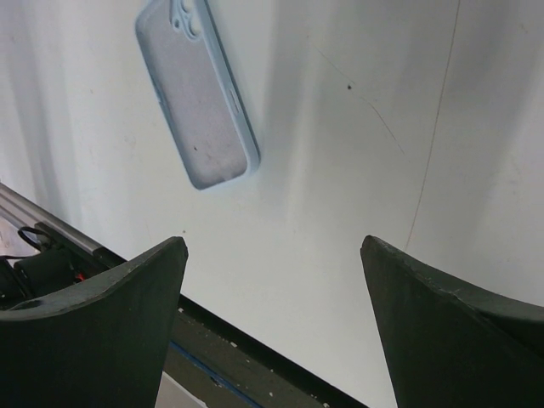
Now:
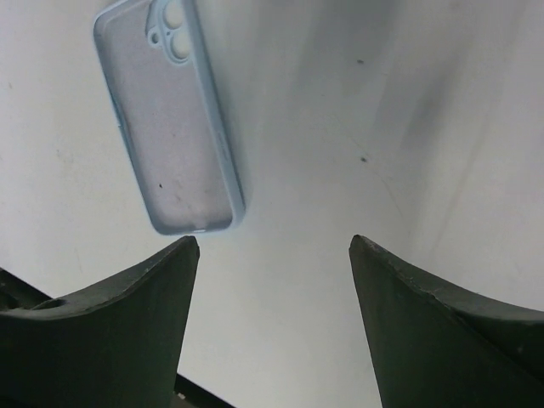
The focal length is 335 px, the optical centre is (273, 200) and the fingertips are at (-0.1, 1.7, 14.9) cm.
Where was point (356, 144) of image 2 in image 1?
[341, 73]
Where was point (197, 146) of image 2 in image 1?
[217, 107]
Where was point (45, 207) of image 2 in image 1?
[120, 186]
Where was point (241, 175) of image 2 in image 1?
[252, 123]
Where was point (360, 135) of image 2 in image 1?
[344, 64]
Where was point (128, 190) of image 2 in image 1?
[173, 158]
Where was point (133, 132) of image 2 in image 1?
[171, 106]
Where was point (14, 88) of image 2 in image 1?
[94, 93]
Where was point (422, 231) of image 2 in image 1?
[414, 148]
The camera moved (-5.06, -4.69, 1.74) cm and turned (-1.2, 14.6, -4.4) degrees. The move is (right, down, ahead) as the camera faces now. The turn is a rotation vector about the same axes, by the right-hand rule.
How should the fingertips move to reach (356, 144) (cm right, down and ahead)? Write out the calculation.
Same point in image 1: (341, 73)
Lens distortion: small
Without the rotation = (341, 73) rotated by (1.2, -14.6, 4.4) degrees = (265, 70)
Disparity in x = 265 - 356 = -91 px
Pixels from centre = 265 - 273 = -8 px
Depth = (focal length * move right - pixels from centre * move ahead) / disparity = (335 * (-5.06) - (-8) * 1.74) / (-91) = (-1695.1 - (-13.92)) / (-91) = -1681.18 / (-91) = 18.5 cm
Right of the camera = (x - centre x) * depth / focal length = (356 - 273) * 18.5 / 335 = 4.6 cm
Down from the camera = (y - centre y) * depth / focal length = (144 - 200) * 18.5 / 335 = -3.1 cm
Offset = (right, down, depth) - fingertips = (4.6, -3.1, 18.5) - (-0.1, 1.7, 14.9) = (4.7, -4.8, 3.6) cm
Between the fingers? no
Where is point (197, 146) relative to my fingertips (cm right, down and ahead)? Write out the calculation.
Same point in image 1: (217, 107)
Lens distortion: small
Without the rotation = (217, 107) rotated by (1.2, -14.6, 4.4) degrees = (131, 84)
Disparity in x = 131 - 197 = -66 px
Pixels from centre = 131 - 273 = -142 px
Depth = (focal length * move right - pixels from centre * move ahead) / disparity = (335 * (-5.06) - (-142) * 1.74) / (-66) = (-1695.1 - (-247.08)) / (-66) = -1448.02 / (-66) = 21.9 cm
Right of the camera = (x - centre x) * depth / focal length = (197 - 273) * 21.9 / 335 = -5.0 cm
Down from the camera = (y - centre y) * depth / focal length = (146 - 200) * 21.9 / 335 = -3.5 cm
Offset = (right, down, depth) - fingertips = (-5.0, -3.5, 21.9) - (-0.1, 1.7, 14.9) = (-4.9, -5.2, 7.0) cm
Between the fingers? no
